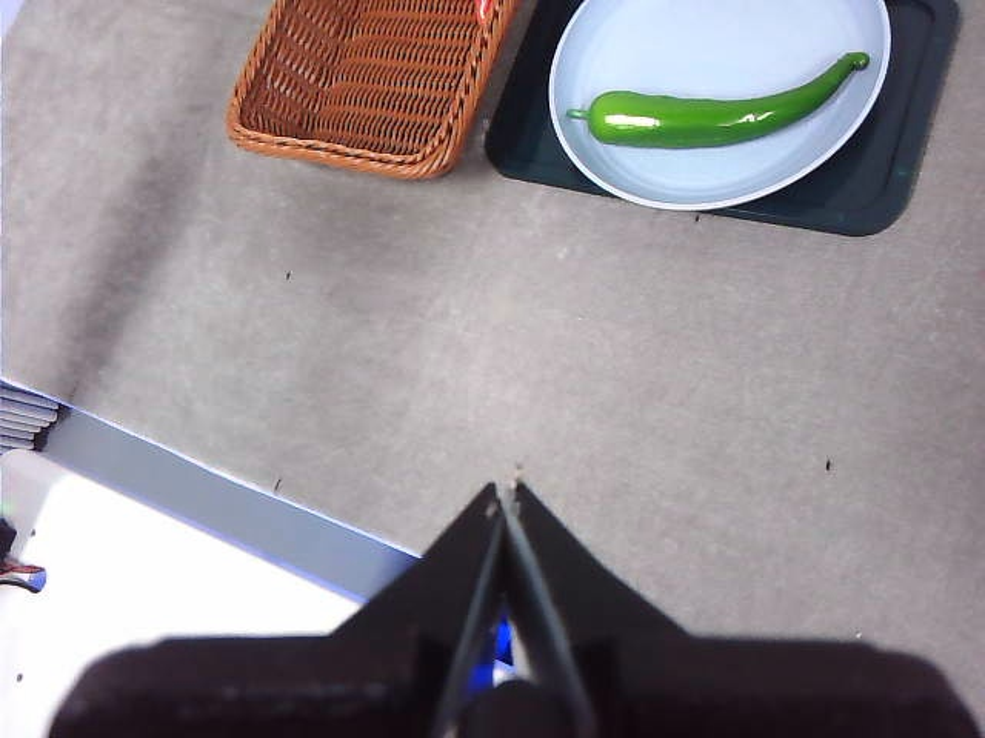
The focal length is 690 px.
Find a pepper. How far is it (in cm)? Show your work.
Position in the image: (716, 117)
Edges: (591, 130), (835, 91)
Size in pixels = √((835 − 591)² + (130 − 91)²) = 247 px
Real size ≈ 14.1 cm
Distance = focal length × real size ÷ size in pixels = 690 × 14.1 ÷ 247 = 39.4 cm
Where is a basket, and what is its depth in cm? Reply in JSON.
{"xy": [371, 79], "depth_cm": 53.7}
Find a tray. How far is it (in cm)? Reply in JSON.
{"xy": [908, 125], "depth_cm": 39.9}
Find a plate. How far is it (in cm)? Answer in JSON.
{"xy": [647, 53], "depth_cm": 46.1}
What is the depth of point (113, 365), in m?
0.565
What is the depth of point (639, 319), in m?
0.427
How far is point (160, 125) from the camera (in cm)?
62.3
